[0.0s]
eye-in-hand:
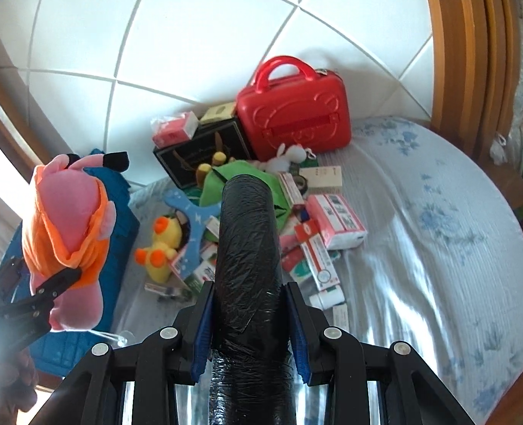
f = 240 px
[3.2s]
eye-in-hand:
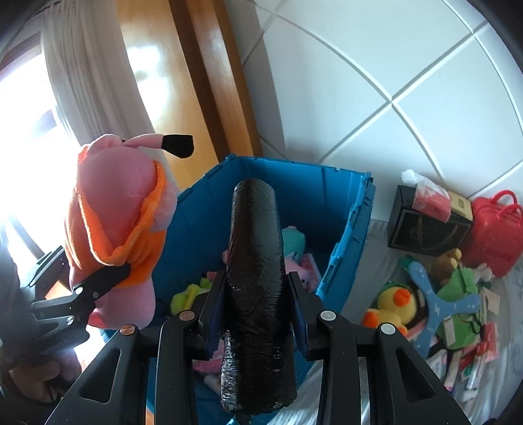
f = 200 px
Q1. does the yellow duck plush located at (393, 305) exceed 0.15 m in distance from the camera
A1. Yep

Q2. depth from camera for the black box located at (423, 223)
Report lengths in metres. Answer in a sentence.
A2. The distance from the camera to the black box located at (423, 223) comes out to 0.447 m.

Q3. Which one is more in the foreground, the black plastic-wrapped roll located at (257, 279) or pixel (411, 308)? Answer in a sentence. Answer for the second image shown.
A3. Of the black plastic-wrapped roll located at (257, 279) and pixel (411, 308), the one in front from the camera's view is the black plastic-wrapped roll located at (257, 279).

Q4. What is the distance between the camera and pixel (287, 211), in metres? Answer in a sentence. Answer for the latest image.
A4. Along the camera's viewing axis, pixel (287, 211) is 0.601 m out.

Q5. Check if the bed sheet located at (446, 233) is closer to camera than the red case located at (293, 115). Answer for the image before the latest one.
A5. Yep

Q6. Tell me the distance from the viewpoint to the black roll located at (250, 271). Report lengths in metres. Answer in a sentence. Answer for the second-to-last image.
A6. From where the picture was taken, the black roll located at (250, 271) is about 0.110 m away.

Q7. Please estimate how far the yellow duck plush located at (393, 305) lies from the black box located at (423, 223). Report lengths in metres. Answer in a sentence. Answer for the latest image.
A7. From the yellow duck plush located at (393, 305) to the black box located at (423, 223) it is 0.259 m.

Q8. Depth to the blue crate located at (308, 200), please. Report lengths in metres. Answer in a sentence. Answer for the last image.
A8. Looking through the camera, the blue crate located at (308, 200) is about 0.538 m away.

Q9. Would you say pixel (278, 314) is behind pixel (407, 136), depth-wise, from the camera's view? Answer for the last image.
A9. Nope

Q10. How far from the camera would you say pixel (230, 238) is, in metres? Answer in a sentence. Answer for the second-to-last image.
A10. The estimated depth of pixel (230, 238) from the camera is 0.125 m.

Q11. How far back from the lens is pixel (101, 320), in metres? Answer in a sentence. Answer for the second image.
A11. The camera sees pixel (101, 320) at a depth of 0.123 m.

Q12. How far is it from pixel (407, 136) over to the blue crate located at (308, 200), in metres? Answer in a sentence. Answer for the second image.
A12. The distance separating pixel (407, 136) and the blue crate located at (308, 200) is roughly 0.369 m.

